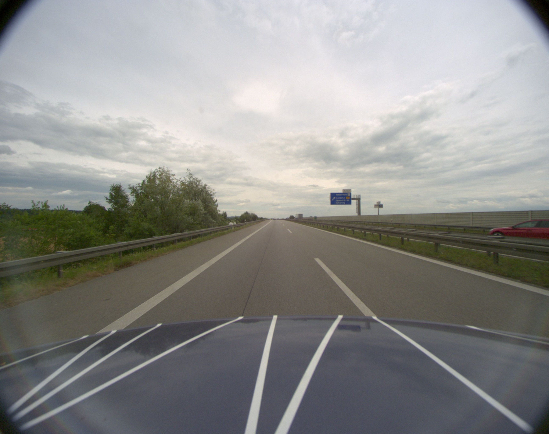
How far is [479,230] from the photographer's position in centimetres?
1869

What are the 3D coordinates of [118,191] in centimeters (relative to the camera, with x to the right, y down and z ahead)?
(-1454, -258, 1790)

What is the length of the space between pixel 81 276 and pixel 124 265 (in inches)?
51.9

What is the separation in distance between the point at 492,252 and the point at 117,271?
36.8 feet

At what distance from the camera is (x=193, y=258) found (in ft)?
27.5

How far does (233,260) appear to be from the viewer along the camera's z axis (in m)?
7.65

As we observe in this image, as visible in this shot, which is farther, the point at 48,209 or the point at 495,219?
the point at 495,219

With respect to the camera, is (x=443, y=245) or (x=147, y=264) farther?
(x=147, y=264)

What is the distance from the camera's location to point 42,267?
4563 millimetres

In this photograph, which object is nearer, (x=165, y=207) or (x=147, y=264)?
(x=147, y=264)

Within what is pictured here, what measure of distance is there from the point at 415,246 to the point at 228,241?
11.2 meters

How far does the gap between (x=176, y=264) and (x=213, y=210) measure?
629 inches

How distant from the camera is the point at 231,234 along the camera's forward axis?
19.4 metres

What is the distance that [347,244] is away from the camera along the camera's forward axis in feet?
35.4

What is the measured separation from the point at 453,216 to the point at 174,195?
31.1m

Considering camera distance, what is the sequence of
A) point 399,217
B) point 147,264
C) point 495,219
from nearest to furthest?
point 147,264 → point 495,219 → point 399,217

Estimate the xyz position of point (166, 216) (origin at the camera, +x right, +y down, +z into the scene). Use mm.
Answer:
(-8276, -192, 14620)

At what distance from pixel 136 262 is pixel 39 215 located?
7527 millimetres

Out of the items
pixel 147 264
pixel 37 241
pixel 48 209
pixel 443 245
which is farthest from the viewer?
pixel 37 241

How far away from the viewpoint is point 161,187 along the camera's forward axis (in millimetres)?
16541

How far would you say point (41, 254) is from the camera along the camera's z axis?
882 cm

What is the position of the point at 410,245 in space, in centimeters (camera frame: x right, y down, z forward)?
(695, 136, 995)

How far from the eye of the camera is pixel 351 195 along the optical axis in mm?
55167
